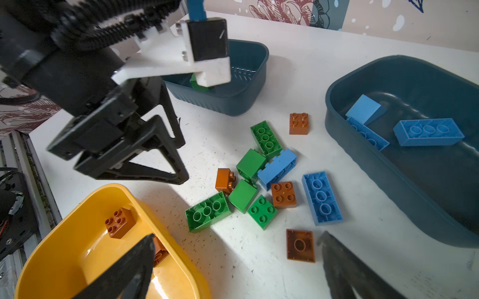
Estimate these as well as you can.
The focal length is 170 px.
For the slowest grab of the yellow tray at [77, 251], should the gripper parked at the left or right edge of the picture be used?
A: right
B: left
A
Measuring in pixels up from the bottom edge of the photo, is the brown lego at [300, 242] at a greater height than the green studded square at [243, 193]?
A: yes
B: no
B
